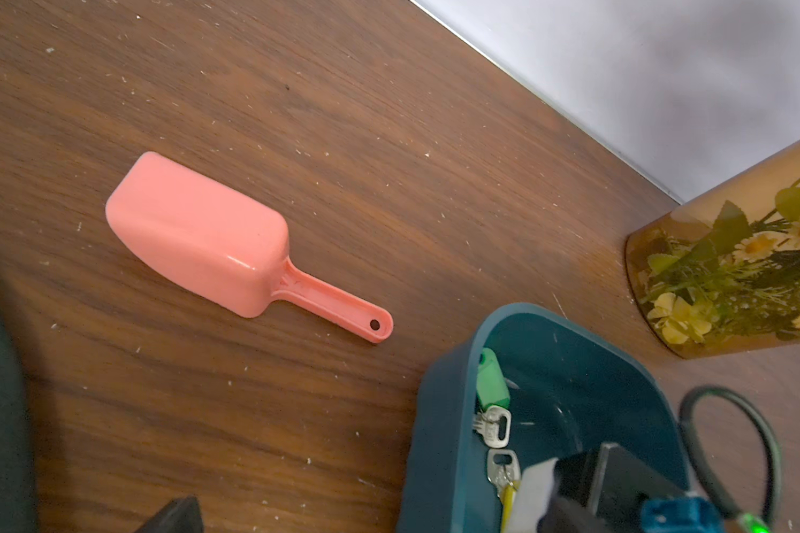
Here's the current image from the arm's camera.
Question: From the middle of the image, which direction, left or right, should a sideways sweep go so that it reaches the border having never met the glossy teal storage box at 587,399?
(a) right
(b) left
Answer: b

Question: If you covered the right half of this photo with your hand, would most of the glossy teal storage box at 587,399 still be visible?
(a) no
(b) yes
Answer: a

